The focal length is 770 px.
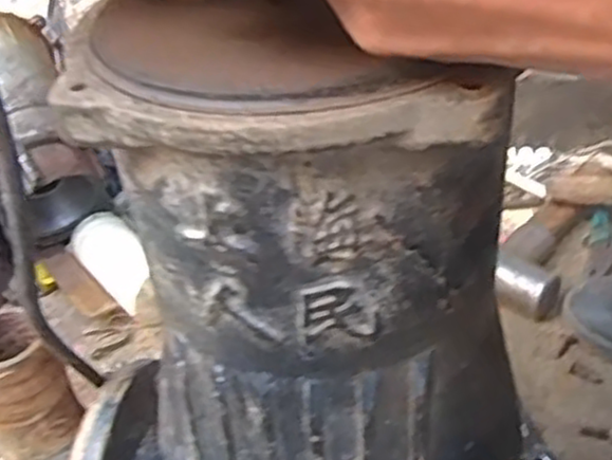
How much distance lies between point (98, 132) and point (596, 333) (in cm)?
47.5

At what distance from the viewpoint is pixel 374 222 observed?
8.33 inches

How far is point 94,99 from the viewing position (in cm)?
20.4

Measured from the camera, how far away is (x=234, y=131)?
0.610 ft

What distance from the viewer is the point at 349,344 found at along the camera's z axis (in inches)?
9.34

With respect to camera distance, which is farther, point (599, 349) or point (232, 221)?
point (599, 349)

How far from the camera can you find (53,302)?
699 mm

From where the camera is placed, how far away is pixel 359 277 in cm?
22.2

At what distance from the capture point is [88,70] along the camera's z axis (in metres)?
0.217

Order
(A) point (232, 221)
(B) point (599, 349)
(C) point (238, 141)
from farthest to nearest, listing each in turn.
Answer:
1. (B) point (599, 349)
2. (A) point (232, 221)
3. (C) point (238, 141)

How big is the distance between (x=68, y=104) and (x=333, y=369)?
0.373 feet

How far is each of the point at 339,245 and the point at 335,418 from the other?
7.5 centimetres

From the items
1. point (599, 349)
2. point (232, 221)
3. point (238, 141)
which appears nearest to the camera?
point (238, 141)

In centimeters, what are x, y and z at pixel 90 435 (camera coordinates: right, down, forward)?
(-11.0, 10.5, 38.0)

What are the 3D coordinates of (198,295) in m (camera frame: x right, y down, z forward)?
(-0.034, 0.021, 0.240)

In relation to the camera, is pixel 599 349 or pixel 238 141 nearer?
pixel 238 141

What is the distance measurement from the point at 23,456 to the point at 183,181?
262 mm

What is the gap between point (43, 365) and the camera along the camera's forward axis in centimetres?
38.3

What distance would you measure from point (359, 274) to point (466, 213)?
0.036m

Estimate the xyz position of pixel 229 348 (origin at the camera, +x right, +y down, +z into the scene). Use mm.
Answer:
(-25, 39, 248)

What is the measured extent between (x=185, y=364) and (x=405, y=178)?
0.110 meters

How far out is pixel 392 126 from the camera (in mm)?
188
